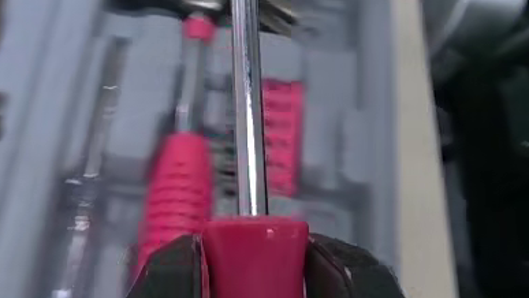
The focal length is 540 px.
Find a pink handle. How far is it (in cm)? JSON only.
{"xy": [178, 212], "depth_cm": 17.1}
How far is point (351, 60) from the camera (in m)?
0.210
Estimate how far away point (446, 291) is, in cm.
18.7
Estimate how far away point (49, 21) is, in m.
0.200
